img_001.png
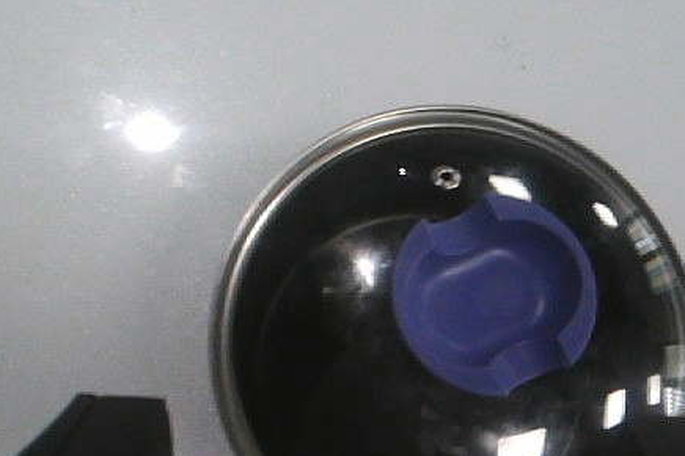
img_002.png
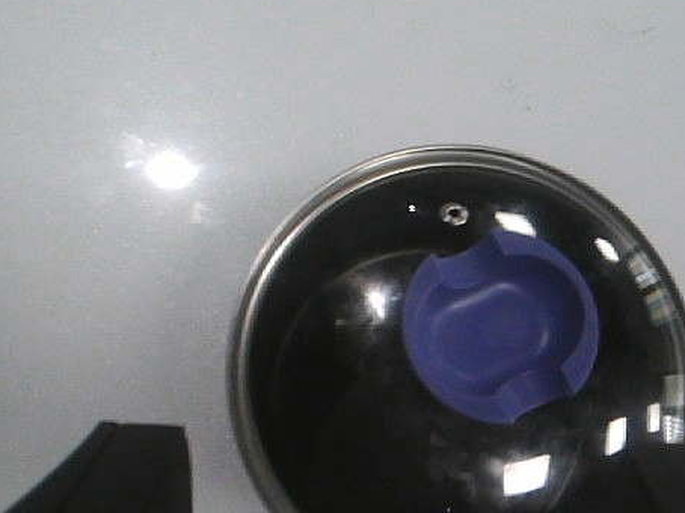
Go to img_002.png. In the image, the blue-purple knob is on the right.
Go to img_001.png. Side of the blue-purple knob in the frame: right.
